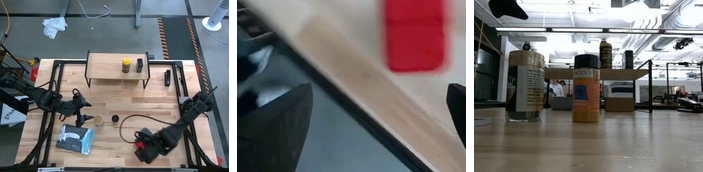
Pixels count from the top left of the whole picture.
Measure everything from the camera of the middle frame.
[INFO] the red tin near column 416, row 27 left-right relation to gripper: right
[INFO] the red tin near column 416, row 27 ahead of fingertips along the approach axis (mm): 65
